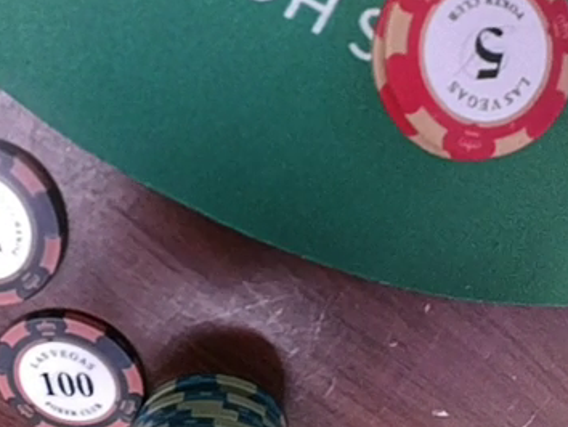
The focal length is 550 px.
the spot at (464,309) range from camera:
13 cm
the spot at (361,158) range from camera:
11 cm
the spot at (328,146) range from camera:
11 cm
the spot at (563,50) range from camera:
9 cm
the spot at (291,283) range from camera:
12 cm
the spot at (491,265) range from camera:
12 cm
